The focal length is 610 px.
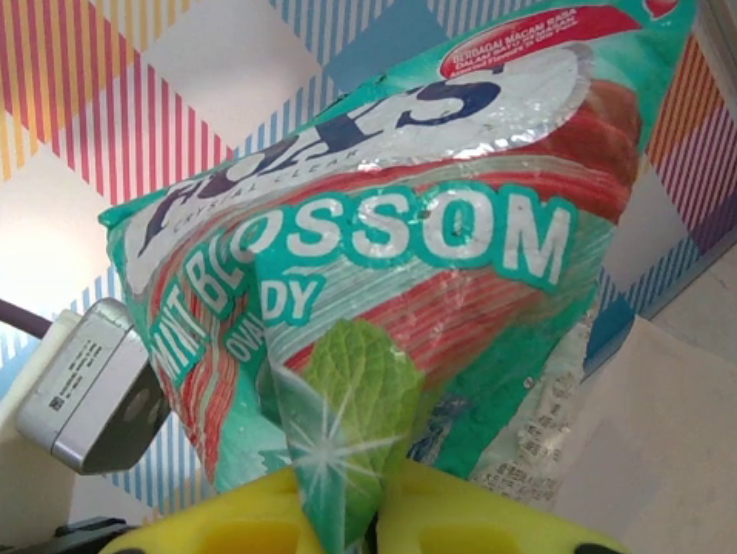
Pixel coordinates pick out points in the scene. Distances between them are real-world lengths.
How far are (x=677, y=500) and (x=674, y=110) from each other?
1.062ft

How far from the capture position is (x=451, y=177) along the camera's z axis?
74mm

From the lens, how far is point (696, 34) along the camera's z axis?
50.8 cm

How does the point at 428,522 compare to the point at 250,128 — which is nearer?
the point at 428,522

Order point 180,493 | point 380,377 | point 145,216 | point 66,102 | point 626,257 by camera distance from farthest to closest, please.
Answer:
point 626,257 > point 180,493 > point 66,102 > point 145,216 > point 380,377

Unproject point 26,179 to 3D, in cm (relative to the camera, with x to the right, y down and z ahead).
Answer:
(-22.8, -6.5, 39.2)

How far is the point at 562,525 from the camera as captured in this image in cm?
6.9

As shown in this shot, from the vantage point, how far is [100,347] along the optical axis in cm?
16.0

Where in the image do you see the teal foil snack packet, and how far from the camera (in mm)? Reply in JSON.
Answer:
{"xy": [390, 270], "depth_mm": 70}

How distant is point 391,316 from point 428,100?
0.04 m

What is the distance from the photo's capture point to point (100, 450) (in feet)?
0.52

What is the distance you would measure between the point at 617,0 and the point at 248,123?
1.196 ft

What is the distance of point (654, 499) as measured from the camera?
0.43 meters

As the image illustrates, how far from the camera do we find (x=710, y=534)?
1.290 feet

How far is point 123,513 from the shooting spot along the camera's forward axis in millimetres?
506

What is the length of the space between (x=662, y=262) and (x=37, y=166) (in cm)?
54.4

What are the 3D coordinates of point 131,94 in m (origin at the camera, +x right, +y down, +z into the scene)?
(-0.158, -0.122, 0.393)

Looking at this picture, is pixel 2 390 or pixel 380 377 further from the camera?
pixel 2 390
